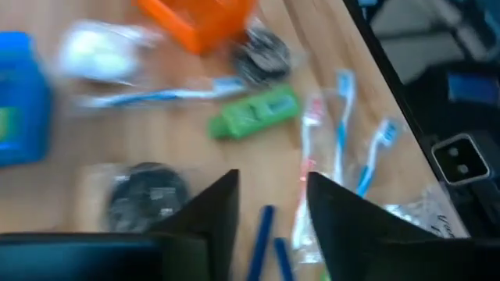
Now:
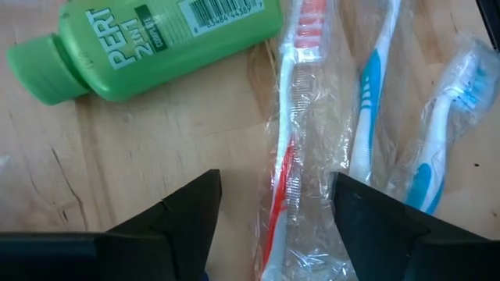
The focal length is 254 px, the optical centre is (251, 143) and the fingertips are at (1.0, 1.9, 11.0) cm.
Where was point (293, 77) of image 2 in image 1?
[309, 131]
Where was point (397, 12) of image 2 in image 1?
[350, 105]
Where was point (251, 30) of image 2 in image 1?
[289, 112]
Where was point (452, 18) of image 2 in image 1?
[381, 103]
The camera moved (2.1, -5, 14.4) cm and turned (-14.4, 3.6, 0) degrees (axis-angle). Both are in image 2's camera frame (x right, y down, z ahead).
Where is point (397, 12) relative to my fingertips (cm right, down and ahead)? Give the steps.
Match in image 1: (350, 105)
Lens distortion: small
Corrected for the turn = (350, 105) rotated by (14.4, -3.6, 0) degrees = (338, 37)
Parallax in x = 338 - 397 = -59 px
Pixels from centre = 338 - 251 = 87 px
Depth = (focal length * move right - pixels from centre * move ahead) / parallax = (254 * 2.1 - 87 * 14.4) / (-59) = (533.4 - 1252.8) / (-59) = -719.4 / (-59) = 12.2 cm
Right of the camera = (x - centre x) * depth / focal length = (397 - 251) * 12.2 / 254 = 7.0 cm
Down from the camera = (y - centre y) * depth / focal length = (12 - 143) * 12.2 / 254 = -6.3 cm
From the fingertips = (right, down, depth) - fingertips = (7.0, -6.3, 12.2) - (1.0, 1.9, 11.0) = (6.0, -8.2, 1.2) cm
Between the fingers? no
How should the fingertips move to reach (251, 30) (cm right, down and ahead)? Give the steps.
Match in image 1: (289, 112)
Lens distortion: small, but there's too little parallax to triangulate reliably
Depth by eye ≈ 9.6 cm
Right of the camera = (x - centre x) * depth / focal length = (251 - 251) * 9.6 / 254 = 0.0 cm
Down from the camera = (y - centre y) * depth / focal length = (30 - 143) * 9.6 / 254 = -4.3 cm
From the fingertips = (right, down, depth) - fingertips = (0.0, -4.3, 9.6) - (1.0, 1.9, 11.0) = (-1.0, -6.2, -1.4) cm
Between the fingers? no
